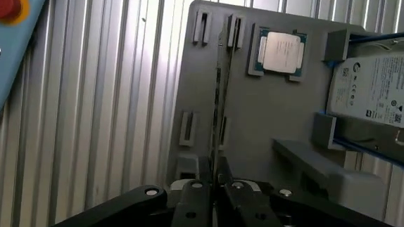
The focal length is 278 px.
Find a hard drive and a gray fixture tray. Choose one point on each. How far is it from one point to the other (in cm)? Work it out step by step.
Hard drive: at (376, 91), depth ≈ 24.2 cm
Gray fixture tray: at (274, 119), depth ≈ 31.8 cm
Difference across the image ≈ 7.5 cm
Depth difference = 31.8 - 24.2 = 7.6 cm
Distance = √(difference across the image² + depth difference²) = √(7.5² + 7.6²) = 10.7 cm
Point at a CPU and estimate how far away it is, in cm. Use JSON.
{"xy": [280, 51], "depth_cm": 30.0}
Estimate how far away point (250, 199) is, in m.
0.10
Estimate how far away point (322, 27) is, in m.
0.32
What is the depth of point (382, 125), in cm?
23.3
